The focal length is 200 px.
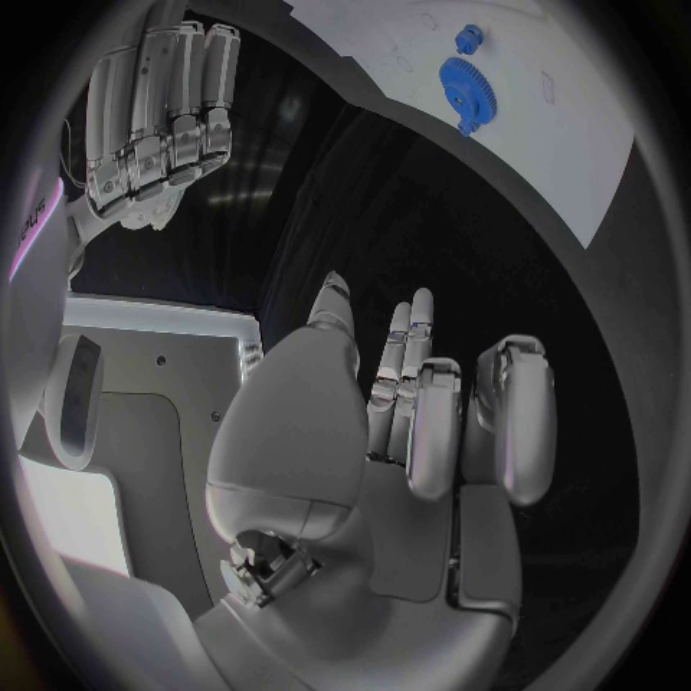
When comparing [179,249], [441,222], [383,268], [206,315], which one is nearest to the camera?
[441,222]

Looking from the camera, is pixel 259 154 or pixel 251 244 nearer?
pixel 259 154

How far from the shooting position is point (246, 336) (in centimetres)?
119.6

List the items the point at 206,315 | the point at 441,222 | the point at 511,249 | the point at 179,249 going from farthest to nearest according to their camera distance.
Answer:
the point at 206,315 > the point at 179,249 > the point at 441,222 > the point at 511,249

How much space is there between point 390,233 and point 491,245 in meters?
0.270

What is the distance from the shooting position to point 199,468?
2.582ft

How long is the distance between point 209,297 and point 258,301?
0.336 m

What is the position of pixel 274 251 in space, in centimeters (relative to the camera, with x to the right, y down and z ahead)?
(-42.0, -43.6, 101.8)

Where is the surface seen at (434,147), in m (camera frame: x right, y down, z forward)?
(0.185, -0.346, 0.316)

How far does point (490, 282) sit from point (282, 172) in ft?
2.905

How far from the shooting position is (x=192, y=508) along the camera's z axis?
69.2 cm

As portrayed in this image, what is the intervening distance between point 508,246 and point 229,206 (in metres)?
1.048

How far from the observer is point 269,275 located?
1.096 metres

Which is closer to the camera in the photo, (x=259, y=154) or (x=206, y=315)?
(x=259, y=154)

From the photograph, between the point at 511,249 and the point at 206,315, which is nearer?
the point at 511,249

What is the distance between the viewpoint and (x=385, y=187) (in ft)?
1.547

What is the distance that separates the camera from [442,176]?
1.050 feet

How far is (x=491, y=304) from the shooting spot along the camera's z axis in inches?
11.87

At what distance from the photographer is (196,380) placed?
0.924 metres

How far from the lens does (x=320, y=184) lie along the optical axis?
69.9 centimetres

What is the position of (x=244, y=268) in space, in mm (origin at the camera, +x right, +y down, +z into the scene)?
(-606, -367, 1015)

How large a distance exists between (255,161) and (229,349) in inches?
34.04

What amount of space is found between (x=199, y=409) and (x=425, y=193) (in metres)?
1.255
